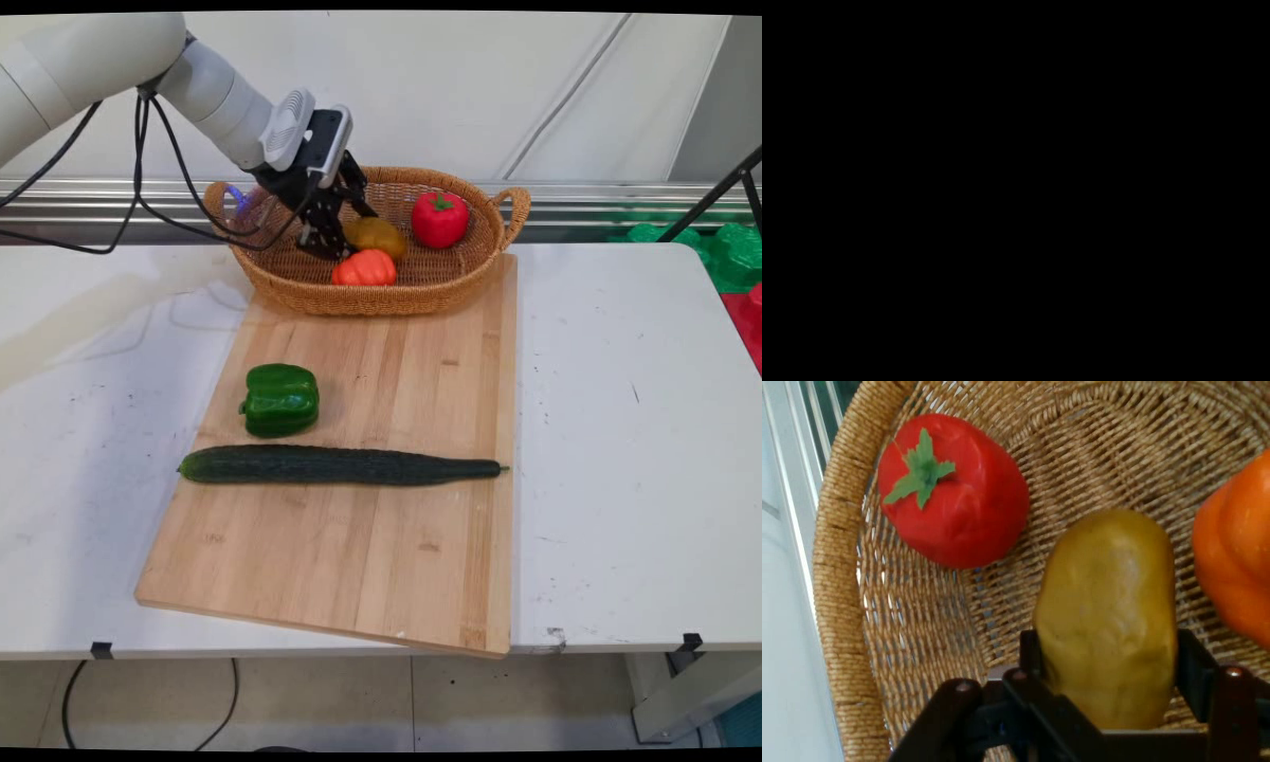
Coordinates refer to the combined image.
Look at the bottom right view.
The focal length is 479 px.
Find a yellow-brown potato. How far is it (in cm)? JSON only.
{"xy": [1108, 615], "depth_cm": 16.1}
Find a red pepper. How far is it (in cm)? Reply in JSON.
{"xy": [952, 492], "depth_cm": 21.3}
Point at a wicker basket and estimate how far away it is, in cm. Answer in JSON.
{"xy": [838, 620], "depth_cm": 24.1}
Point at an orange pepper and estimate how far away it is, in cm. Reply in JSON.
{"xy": [1238, 564], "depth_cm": 16.0}
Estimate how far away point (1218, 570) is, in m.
0.169
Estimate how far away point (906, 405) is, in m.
0.255
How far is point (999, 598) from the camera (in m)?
0.268
